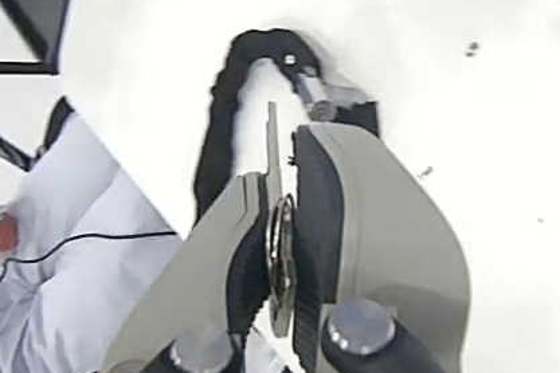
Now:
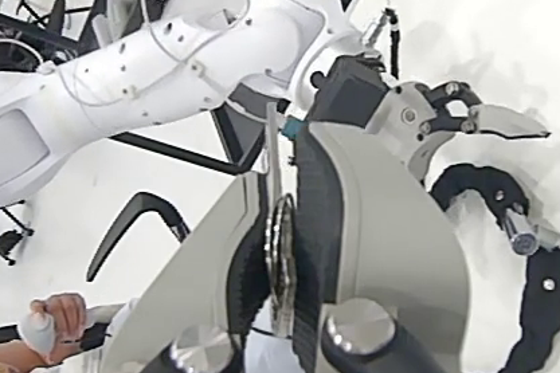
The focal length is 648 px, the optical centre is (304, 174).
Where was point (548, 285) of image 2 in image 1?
hidden
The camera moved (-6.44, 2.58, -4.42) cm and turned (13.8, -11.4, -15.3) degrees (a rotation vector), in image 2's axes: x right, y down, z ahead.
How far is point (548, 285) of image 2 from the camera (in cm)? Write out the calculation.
In image 1: hidden, so can't triangulate
Depth by eye ~ 45.6 cm
